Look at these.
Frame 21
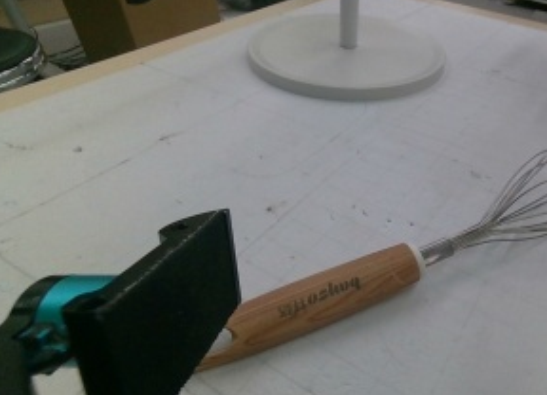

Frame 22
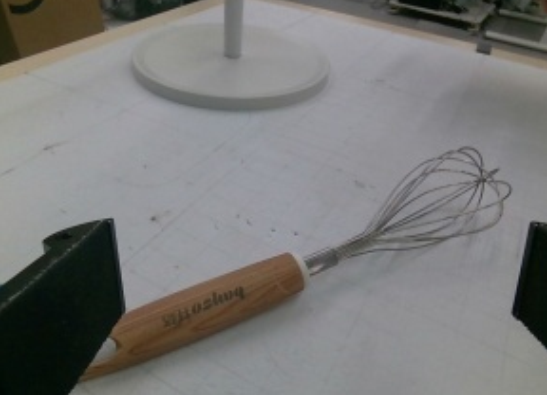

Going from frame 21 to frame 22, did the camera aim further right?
yes
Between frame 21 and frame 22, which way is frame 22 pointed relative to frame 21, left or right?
right
